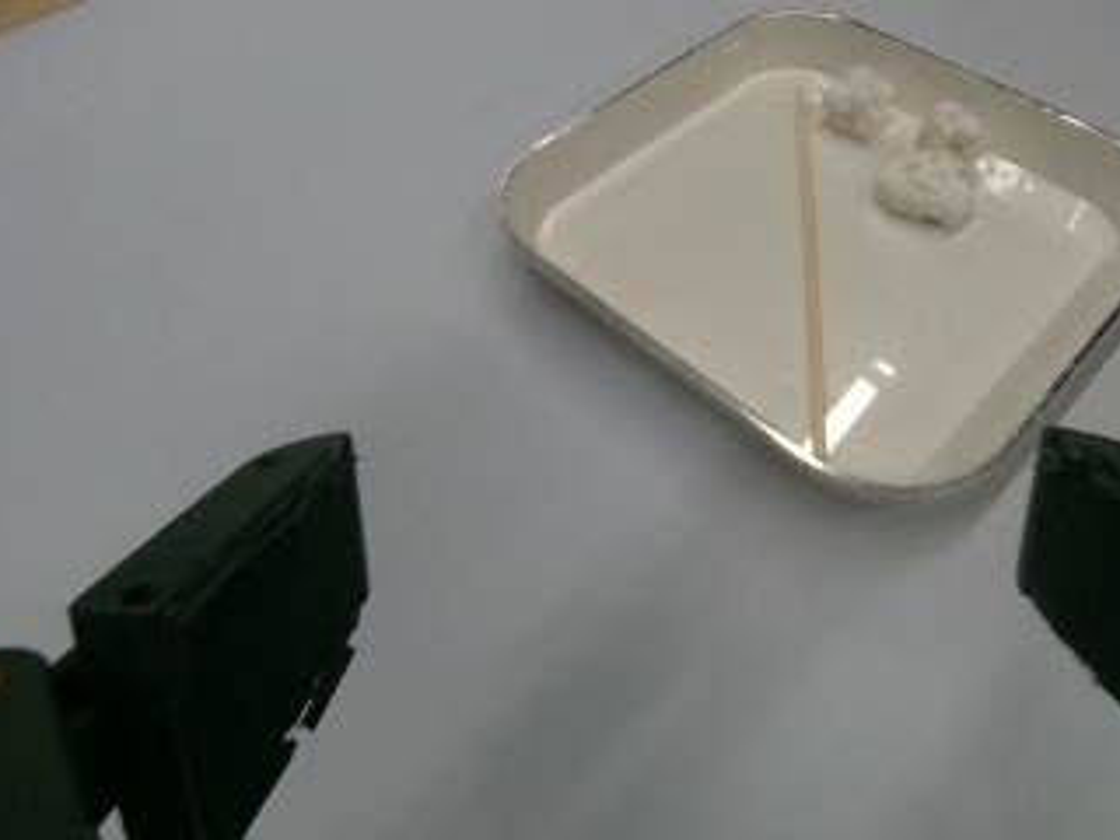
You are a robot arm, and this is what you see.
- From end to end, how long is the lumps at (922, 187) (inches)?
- Roughly 1.1 inches.
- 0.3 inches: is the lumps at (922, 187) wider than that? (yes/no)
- yes
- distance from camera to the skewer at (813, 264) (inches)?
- Approximately 8.4 inches.
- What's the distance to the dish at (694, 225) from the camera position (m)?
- It's roughly 0.224 meters from the lens.
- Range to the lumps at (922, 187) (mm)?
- I'd say 214 millimeters.
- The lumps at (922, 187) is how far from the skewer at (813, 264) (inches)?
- 1.5 inches
